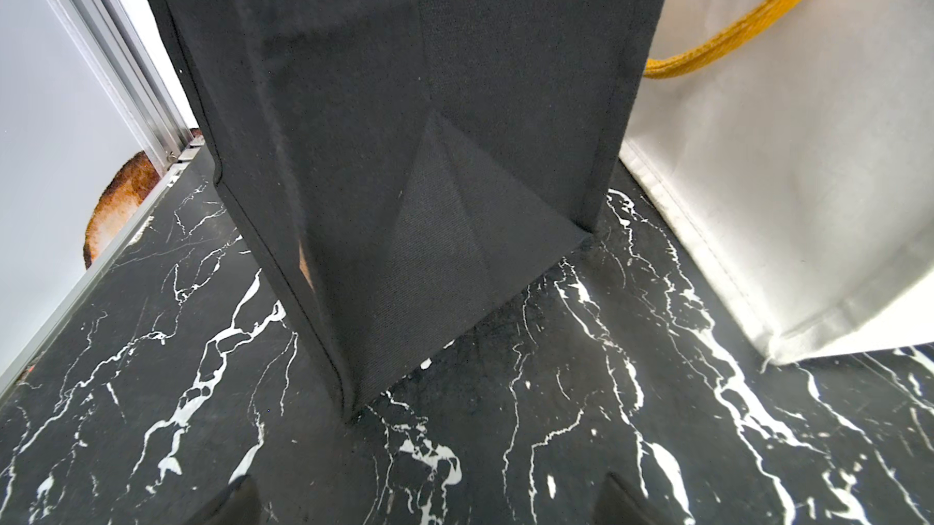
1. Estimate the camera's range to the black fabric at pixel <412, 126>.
About 4.7 in
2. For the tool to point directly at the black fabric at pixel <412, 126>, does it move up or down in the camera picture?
Up
